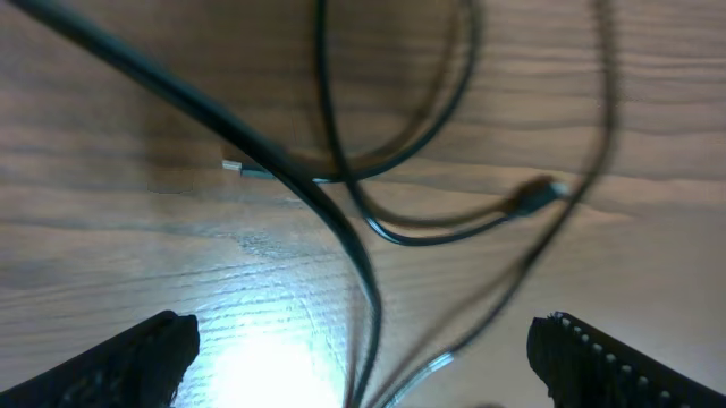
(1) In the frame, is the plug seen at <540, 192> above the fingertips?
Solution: Yes.
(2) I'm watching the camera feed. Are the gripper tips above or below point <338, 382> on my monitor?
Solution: In the picture, the gripper tips are above point <338, 382>.
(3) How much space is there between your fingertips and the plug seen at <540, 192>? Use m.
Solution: It's 0.131m.
